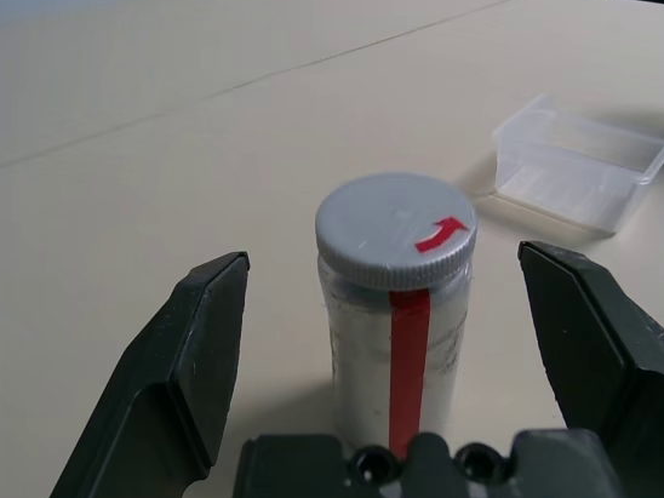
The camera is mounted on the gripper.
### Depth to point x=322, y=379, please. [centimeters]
22.4 cm

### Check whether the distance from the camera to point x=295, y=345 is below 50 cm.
yes

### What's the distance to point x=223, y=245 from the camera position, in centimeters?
30.6 cm

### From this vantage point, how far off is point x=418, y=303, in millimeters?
129 mm

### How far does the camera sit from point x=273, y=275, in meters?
0.283 m

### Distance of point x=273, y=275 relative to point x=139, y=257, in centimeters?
8.7 cm

